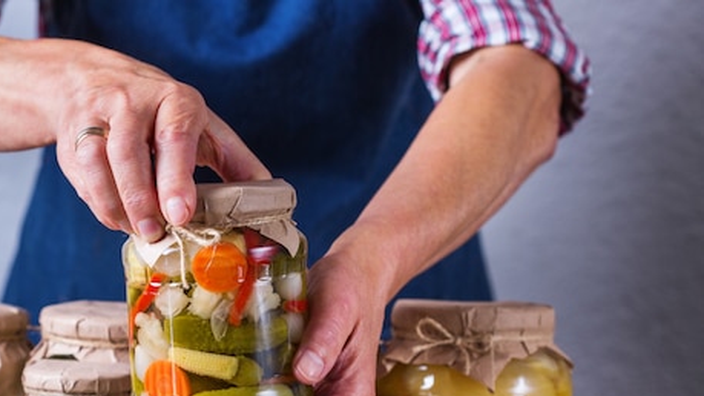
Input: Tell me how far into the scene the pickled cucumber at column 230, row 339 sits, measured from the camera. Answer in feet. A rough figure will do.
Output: 4
